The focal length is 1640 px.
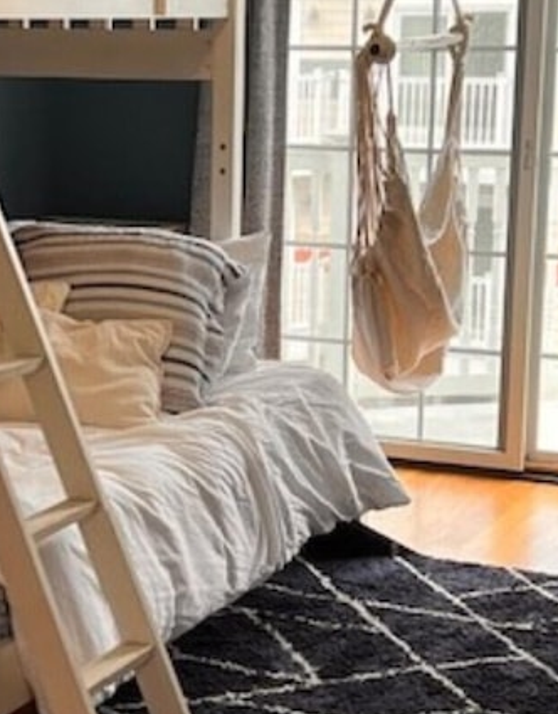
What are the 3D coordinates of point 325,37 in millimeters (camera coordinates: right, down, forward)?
(143, -979, 4977)

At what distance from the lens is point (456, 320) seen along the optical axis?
13.8 ft

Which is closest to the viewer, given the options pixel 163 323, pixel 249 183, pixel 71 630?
pixel 71 630

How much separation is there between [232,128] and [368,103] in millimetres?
438

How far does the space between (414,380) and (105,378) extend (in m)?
0.94

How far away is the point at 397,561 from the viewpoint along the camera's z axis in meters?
4.12

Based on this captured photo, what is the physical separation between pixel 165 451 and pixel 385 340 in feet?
2.92

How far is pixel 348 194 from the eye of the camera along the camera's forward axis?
506cm

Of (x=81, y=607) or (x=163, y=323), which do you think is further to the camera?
(x=163, y=323)

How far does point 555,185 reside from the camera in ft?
16.0

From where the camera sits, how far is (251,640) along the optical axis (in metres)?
3.58

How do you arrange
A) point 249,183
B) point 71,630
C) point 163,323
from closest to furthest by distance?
point 71,630 → point 163,323 → point 249,183

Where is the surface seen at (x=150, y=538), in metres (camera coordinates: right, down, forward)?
(-0.24, 0.34, 3.12)

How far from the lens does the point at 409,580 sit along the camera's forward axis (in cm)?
399

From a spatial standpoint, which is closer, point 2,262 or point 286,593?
point 2,262

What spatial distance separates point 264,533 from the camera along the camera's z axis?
3.57 m

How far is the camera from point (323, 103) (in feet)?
16.5

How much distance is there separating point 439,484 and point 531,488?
0.27 meters

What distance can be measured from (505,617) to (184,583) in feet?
2.98

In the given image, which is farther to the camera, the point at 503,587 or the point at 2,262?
the point at 503,587

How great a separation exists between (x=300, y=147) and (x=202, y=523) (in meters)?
2.04

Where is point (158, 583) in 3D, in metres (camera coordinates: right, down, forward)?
(-0.22, 0.42, 3.09)

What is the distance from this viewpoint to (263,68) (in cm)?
481
